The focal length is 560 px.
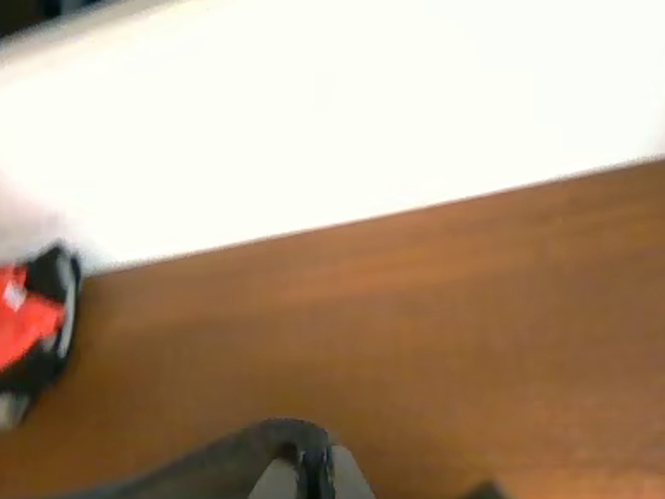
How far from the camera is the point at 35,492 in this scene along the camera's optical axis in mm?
703

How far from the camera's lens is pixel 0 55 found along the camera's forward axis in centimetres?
70.0

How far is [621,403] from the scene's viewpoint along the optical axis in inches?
22.37

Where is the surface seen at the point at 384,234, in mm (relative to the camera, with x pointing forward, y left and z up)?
(828, -75, 21)

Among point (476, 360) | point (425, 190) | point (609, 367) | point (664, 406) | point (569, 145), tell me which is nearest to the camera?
point (664, 406)

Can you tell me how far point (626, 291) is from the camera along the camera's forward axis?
65.3 cm

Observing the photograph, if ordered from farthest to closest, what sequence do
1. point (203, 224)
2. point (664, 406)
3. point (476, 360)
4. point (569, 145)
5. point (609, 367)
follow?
point (203, 224) > point (569, 145) > point (476, 360) > point (609, 367) > point (664, 406)

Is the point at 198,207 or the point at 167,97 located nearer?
the point at 167,97

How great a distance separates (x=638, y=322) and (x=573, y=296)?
74 millimetres

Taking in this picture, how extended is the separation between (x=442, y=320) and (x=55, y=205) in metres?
0.627

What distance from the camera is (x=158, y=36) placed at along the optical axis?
670 millimetres

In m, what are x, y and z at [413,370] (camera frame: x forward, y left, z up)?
(0.664, -0.096, -0.144)

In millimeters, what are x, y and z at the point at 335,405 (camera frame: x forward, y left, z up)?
(663, -4, -186)

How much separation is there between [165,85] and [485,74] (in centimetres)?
40.4

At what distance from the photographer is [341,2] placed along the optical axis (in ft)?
2.091

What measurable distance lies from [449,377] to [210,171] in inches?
17.56

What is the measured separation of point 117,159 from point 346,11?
1.291ft

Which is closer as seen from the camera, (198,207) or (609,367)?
(609,367)

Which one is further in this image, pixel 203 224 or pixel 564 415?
pixel 203 224

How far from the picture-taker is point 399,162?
2.637 feet

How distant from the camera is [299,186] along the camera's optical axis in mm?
839

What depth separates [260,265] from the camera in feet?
2.838

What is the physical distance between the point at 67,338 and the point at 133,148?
1.050 feet
